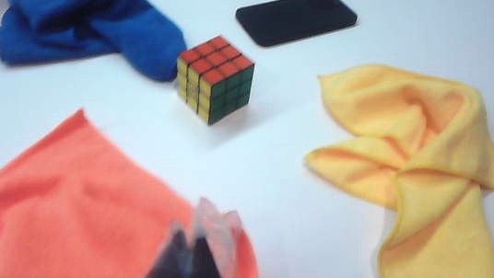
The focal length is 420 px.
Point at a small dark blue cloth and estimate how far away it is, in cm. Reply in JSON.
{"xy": [62, 16], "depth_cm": 48.2}
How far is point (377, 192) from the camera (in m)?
0.385
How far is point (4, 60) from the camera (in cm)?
46.1
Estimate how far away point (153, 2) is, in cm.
58.6
